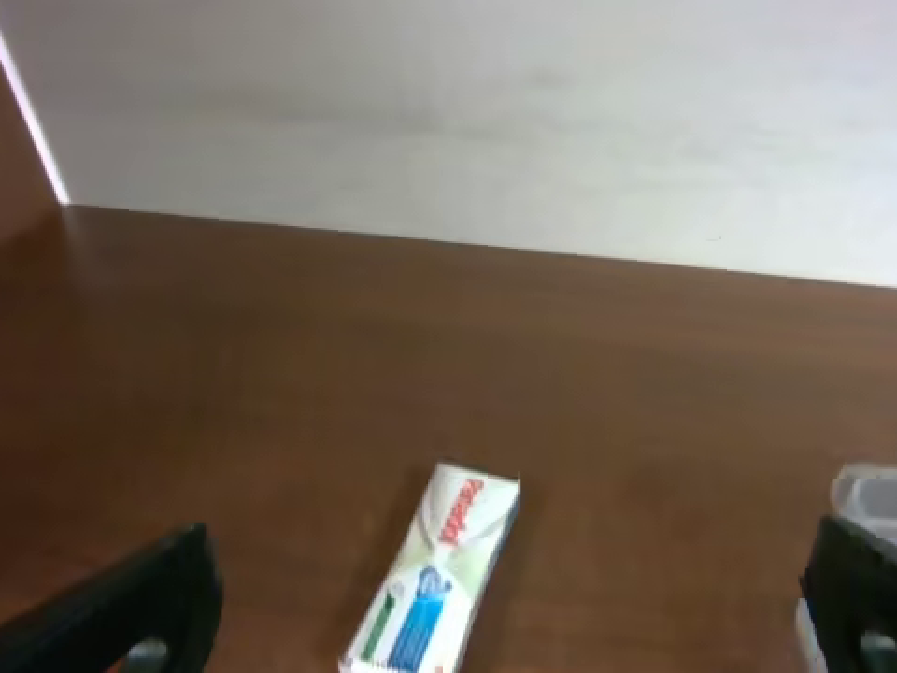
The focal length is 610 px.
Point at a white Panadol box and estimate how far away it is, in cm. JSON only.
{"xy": [412, 636], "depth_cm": 27.0}
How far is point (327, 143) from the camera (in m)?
0.592
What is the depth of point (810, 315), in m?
0.568
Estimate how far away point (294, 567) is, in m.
0.329
